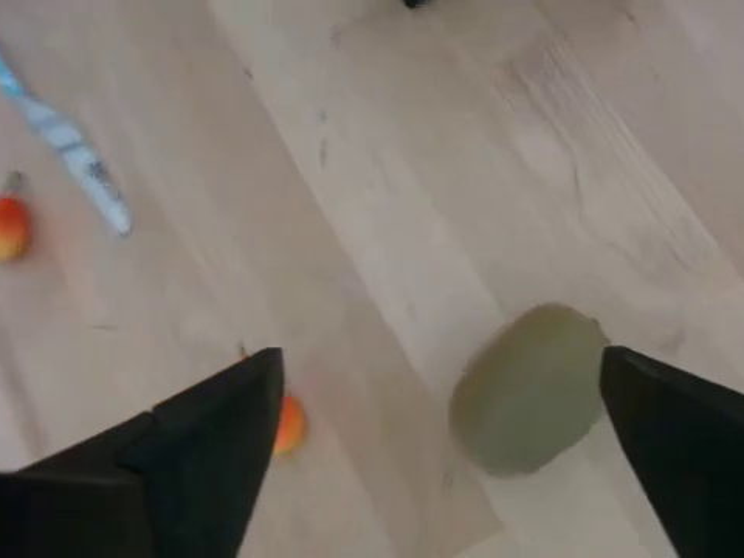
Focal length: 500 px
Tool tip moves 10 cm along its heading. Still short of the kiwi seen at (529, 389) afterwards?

no

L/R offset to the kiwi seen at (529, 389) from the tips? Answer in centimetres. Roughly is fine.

I'd say 4 cm right.

